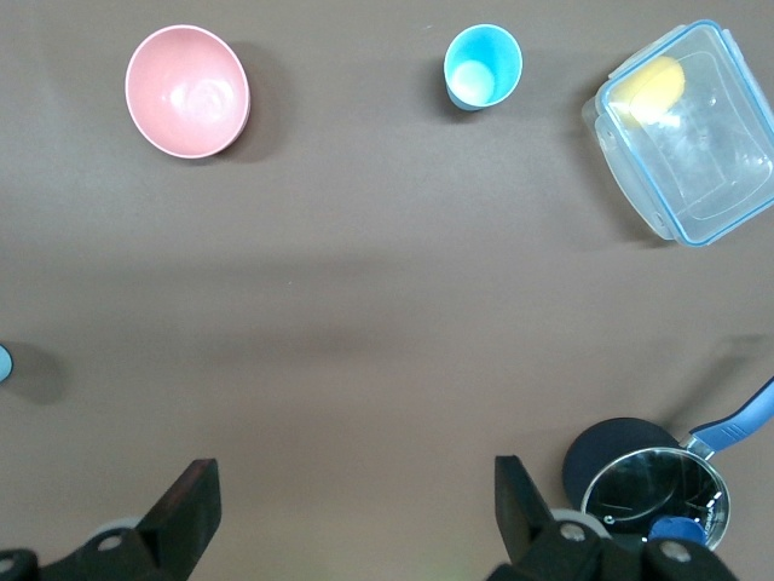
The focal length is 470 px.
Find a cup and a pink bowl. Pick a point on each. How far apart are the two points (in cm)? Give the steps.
Cup: pixel (481, 63), depth ≈ 52.9 cm
Pink bowl: pixel (186, 81), depth ≈ 53.5 cm
Offset across the image ≈ 33.9 cm
Depth offset = 53.5 − 52.9 = 0.6 cm
Straight-line distance = √(offset across the image² + depth offset²) = √(33.9² + 0.6²) = 33.9 cm
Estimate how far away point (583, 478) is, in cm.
56.1
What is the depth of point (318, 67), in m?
0.540
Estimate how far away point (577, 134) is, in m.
0.543
